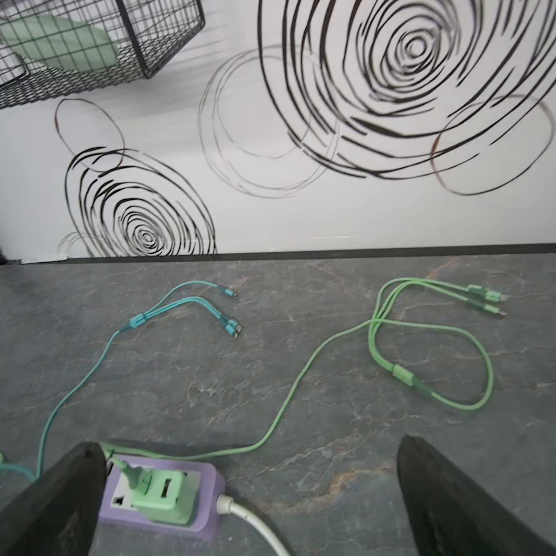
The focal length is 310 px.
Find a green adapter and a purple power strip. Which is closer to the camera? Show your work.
Green adapter: pixel (163, 499), depth ≈ 23.9 cm
Purple power strip: pixel (116, 512), depth ≈ 28.3 cm
Comparison: 23.9 < 28.3
Closer: green adapter
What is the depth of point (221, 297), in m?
0.485
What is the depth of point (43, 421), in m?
0.401
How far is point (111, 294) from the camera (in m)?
0.552
